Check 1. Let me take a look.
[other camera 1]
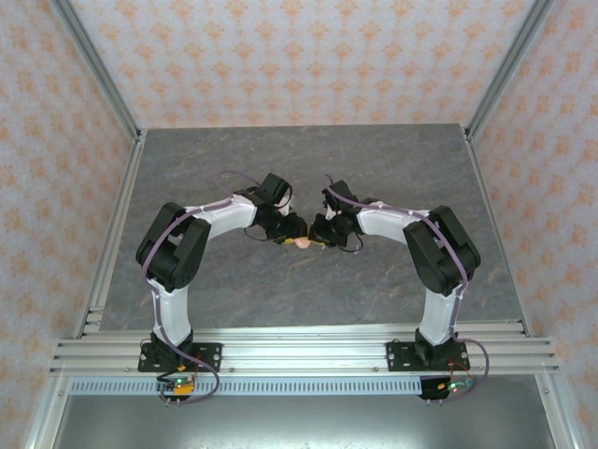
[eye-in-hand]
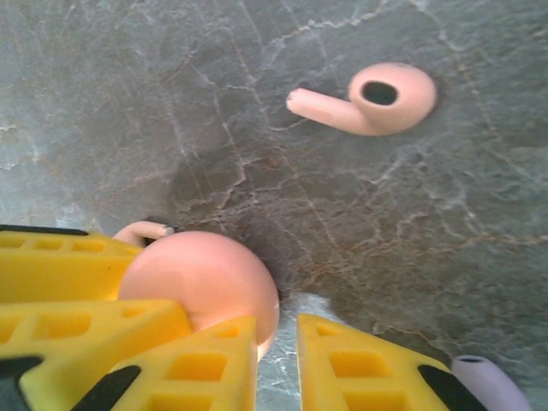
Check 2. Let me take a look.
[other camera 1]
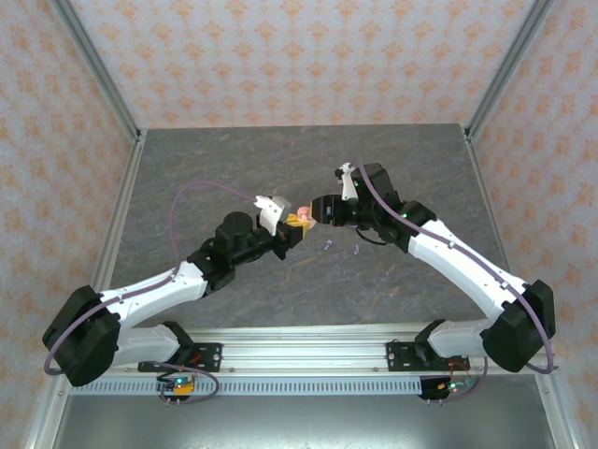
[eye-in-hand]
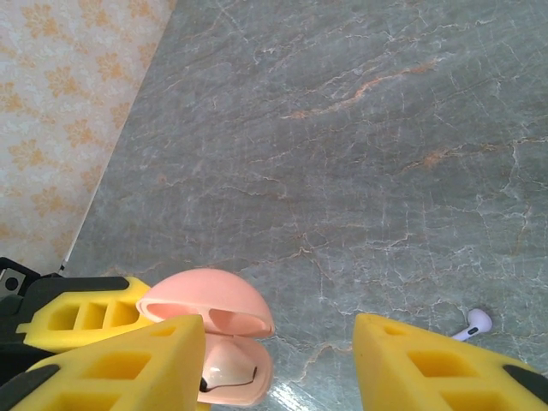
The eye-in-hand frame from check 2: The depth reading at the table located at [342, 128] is 36.2 cm.
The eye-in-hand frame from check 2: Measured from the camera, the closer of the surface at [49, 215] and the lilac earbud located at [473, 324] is the lilac earbud located at [473, 324].
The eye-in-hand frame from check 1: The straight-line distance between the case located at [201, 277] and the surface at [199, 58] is 6.3 cm.
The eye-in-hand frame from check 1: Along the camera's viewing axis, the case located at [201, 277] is 9.4 cm out.
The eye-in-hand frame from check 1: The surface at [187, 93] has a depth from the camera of 10.3 cm.
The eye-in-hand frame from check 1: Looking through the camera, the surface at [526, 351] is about 7.2 cm away.
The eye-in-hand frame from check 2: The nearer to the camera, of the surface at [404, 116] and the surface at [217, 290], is the surface at [217, 290].
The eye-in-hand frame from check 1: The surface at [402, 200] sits 7.7 cm from the camera.
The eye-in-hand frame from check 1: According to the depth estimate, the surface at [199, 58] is 9.7 cm from the camera.
